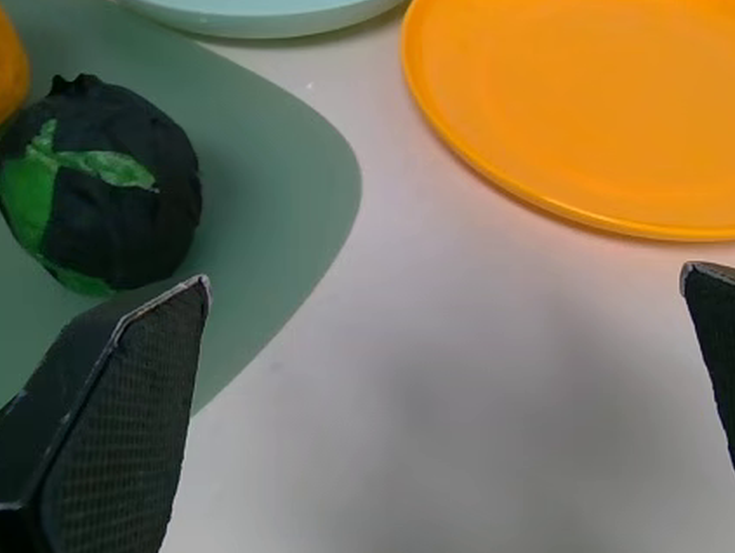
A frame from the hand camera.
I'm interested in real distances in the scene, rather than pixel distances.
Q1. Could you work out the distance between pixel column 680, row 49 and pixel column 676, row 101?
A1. It comes to 4.0 centimeters.

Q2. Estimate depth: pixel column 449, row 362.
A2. Roughly 21.1 centimeters.

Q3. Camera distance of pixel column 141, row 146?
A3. Estimated at 18.9 centimeters.

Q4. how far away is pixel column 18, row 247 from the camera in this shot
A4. Looks like 23.1 centimeters.

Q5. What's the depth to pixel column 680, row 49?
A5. Pixel column 680, row 49 sits about 30.9 centimeters away.

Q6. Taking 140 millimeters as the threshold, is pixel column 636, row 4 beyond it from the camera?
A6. Yep.

